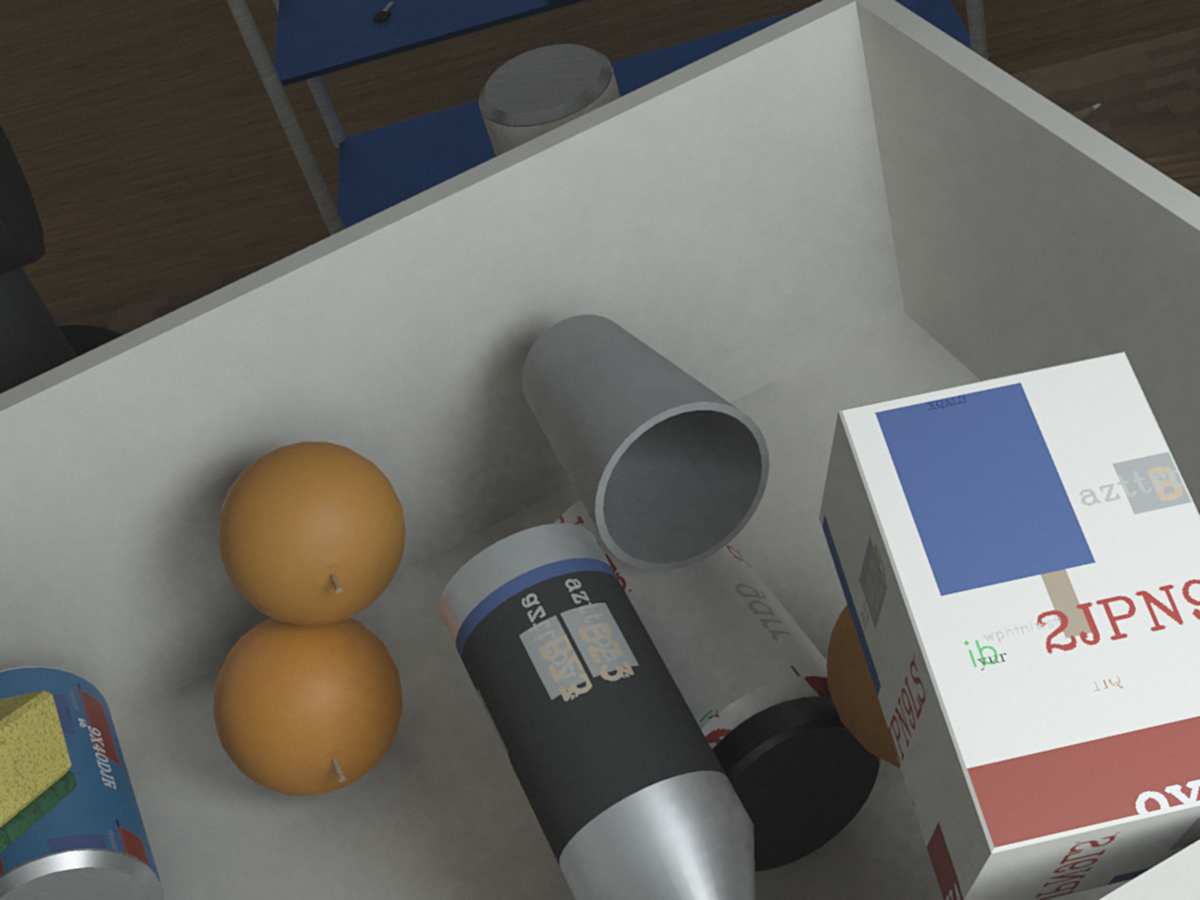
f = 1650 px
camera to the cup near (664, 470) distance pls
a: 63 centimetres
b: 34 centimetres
a
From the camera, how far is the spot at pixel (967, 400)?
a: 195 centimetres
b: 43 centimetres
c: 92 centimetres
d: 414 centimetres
b
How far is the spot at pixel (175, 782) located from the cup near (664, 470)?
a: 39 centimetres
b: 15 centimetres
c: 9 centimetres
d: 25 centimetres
d
